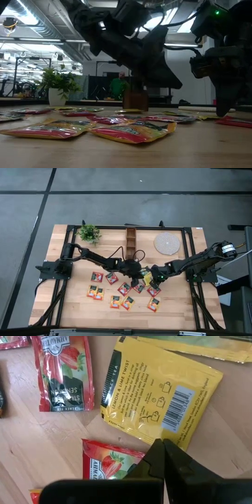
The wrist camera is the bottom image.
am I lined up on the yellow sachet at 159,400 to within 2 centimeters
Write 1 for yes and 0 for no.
0
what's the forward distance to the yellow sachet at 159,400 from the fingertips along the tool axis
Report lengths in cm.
1.0
